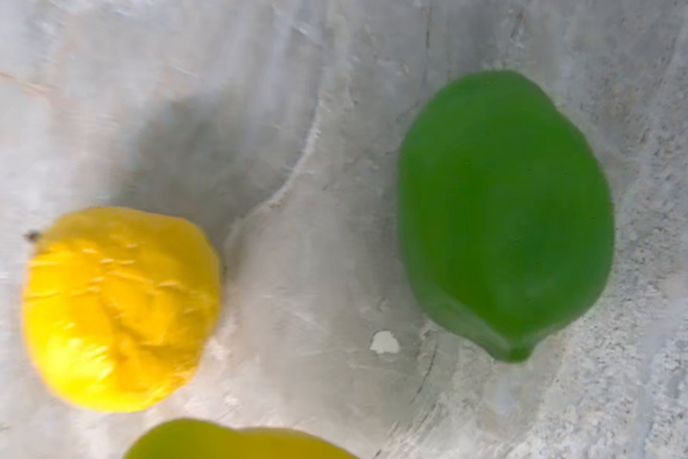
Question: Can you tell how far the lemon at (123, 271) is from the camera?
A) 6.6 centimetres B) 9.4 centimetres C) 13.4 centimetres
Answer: C)

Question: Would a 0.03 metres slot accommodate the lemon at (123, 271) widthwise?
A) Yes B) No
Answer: B)

